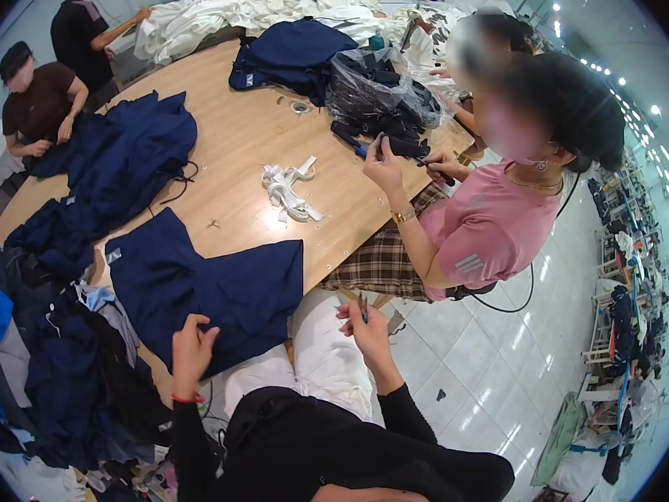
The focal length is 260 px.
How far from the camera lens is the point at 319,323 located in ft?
2.18

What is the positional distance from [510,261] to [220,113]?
947mm

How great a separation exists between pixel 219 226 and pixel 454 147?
3.096 feet

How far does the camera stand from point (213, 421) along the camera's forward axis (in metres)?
1.08

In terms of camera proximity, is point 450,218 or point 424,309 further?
point 424,309

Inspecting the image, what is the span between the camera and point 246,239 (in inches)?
24.80

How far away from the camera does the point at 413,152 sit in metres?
0.59

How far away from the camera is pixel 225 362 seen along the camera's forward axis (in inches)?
19.75

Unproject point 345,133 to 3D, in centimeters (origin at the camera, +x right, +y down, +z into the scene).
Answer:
(3.8, -38.5, 78.1)

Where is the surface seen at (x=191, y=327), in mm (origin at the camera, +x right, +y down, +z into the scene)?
(-272, 146, 421)

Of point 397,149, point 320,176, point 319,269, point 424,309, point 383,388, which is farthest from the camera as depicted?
point 424,309

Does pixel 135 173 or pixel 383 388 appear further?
pixel 135 173

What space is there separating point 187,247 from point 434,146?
0.92m

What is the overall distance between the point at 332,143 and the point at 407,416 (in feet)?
2.55

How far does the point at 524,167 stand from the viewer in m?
0.38

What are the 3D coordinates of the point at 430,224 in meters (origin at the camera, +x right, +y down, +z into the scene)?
(0.257, -0.071, 0.656)

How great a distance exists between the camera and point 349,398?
0.53m

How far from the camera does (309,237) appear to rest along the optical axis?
66.4 cm

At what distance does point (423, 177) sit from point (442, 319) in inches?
43.38

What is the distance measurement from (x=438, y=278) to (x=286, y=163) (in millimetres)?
519

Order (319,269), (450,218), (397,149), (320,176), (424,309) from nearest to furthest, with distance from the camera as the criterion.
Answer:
(450,218) < (397,149) < (319,269) < (320,176) < (424,309)

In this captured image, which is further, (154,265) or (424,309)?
(424,309)

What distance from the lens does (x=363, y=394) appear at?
56.9 centimetres
